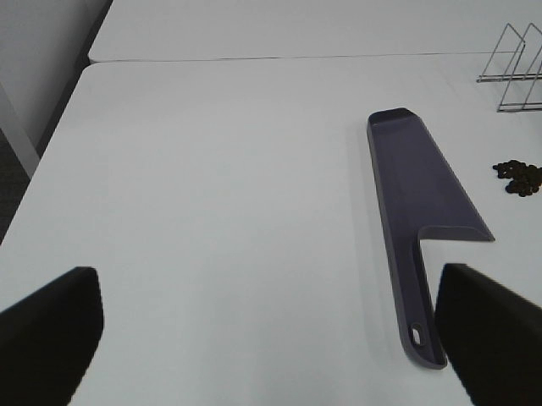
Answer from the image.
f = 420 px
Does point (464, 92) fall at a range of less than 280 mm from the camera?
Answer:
no
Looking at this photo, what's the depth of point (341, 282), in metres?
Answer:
Depth: 0.43 m.
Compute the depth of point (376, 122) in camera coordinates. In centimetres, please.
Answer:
Close to 59 cm.
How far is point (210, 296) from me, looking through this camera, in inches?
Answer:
16 in from the camera.
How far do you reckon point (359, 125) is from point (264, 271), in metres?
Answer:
Looks like 0.27 m.
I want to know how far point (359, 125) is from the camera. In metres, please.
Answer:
Point (359, 125) sits about 0.59 m away.
